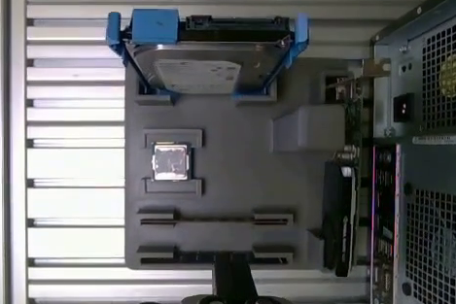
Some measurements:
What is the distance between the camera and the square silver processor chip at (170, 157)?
roughly 35.7 cm
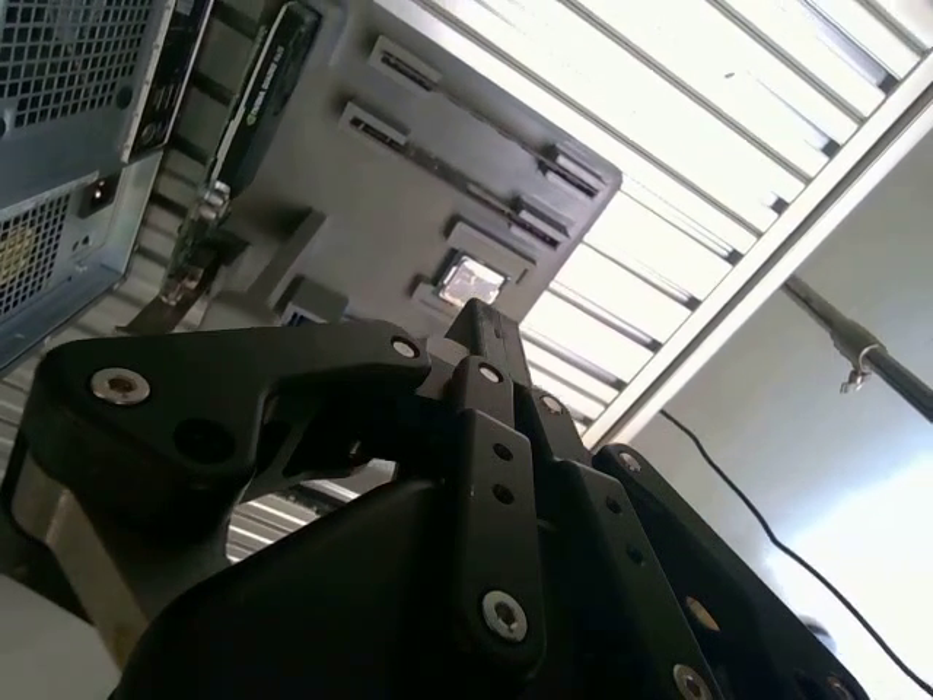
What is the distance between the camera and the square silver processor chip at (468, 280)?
roughly 36.0 cm
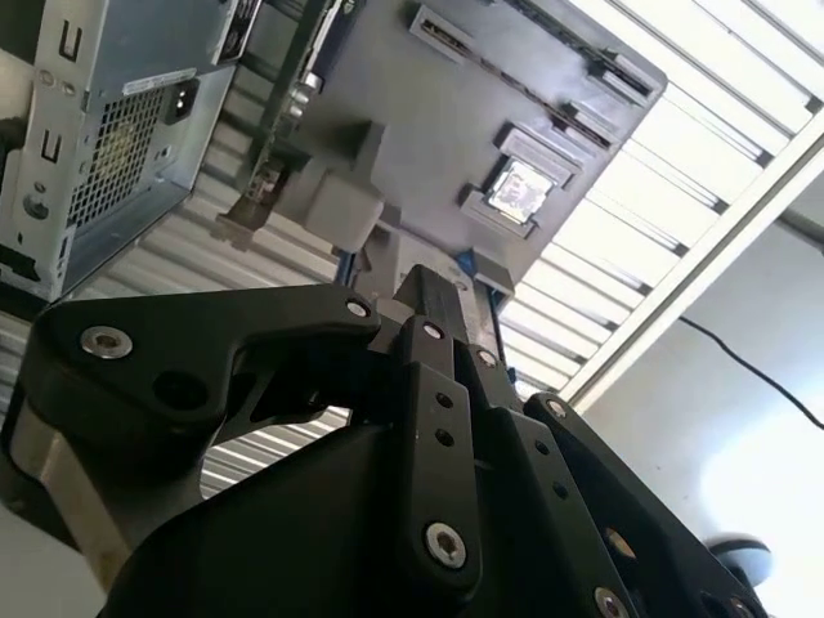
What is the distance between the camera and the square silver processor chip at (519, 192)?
roughly 33.9 cm
